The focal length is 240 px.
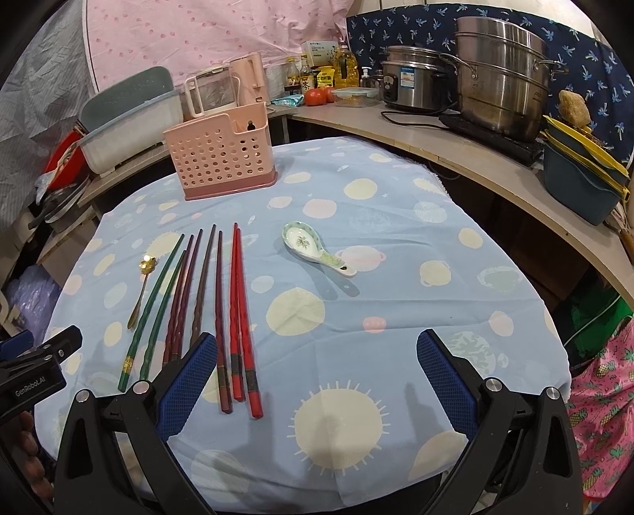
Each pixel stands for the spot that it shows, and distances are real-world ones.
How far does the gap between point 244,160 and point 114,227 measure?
1.096ft

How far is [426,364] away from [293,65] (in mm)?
1372

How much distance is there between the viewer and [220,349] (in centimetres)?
19.5

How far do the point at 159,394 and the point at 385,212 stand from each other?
0.32 m

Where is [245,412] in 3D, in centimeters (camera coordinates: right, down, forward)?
(-5.5, 11.0, 15.5)

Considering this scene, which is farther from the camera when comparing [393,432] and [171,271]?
[171,271]

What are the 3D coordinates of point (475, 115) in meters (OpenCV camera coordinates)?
(0.405, -0.391, 0.449)

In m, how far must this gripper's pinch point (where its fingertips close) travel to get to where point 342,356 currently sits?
0.07

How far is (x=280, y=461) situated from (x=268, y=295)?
0.500ft

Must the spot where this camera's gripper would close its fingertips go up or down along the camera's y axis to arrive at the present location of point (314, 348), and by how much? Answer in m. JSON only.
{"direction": "down", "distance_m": 0.030}

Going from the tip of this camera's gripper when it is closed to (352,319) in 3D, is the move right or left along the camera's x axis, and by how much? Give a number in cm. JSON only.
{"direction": "right", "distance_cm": 2.8}

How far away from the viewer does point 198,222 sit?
35.1 centimetres

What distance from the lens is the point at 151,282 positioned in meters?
0.27

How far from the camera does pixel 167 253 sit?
305 millimetres

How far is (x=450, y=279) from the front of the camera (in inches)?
9.03

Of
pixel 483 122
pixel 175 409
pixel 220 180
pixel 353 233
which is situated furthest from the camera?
pixel 483 122

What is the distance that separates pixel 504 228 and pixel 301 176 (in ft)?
1.56

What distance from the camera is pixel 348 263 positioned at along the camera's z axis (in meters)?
0.26

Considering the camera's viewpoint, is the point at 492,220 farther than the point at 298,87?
No

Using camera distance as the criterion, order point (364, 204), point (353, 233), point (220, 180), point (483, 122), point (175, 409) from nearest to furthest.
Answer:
1. point (175, 409)
2. point (353, 233)
3. point (364, 204)
4. point (220, 180)
5. point (483, 122)

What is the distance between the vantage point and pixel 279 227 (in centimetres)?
31.5

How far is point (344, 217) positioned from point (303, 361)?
200mm

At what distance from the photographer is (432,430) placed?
133 mm

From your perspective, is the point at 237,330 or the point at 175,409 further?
the point at 237,330

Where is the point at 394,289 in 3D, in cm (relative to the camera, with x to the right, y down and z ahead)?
(7.2, 2.2, 22.9)

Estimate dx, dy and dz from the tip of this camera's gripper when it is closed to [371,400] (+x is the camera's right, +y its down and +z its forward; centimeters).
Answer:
(3.7, 6.1, 2.8)

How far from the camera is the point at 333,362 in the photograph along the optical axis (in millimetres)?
182
